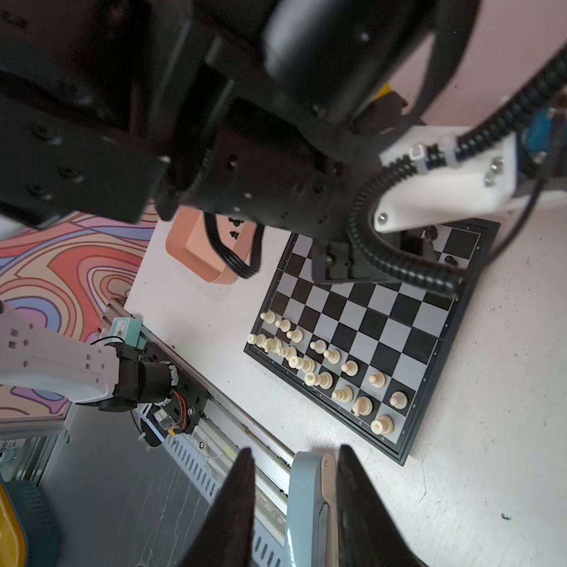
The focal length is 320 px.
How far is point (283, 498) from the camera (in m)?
0.399
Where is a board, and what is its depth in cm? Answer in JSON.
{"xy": [391, 325], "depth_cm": 35.6}
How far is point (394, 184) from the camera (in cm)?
15.2
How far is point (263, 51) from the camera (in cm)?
9.9
